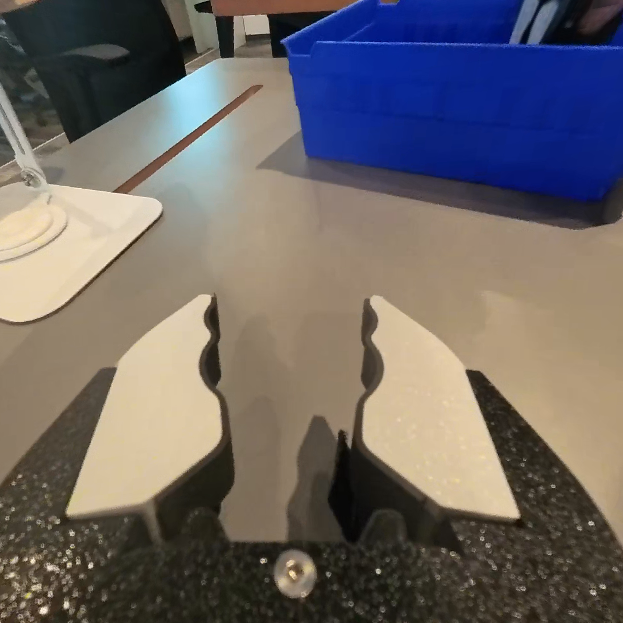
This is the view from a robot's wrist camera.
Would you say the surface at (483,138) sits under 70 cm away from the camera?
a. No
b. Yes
b
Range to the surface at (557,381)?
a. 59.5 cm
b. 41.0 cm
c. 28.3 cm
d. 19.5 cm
d
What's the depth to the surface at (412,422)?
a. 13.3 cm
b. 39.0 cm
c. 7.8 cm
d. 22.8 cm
c
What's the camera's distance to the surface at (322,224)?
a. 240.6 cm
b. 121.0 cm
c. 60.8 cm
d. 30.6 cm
d
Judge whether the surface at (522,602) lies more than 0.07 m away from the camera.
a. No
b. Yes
a
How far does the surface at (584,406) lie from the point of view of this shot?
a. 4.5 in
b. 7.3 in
b
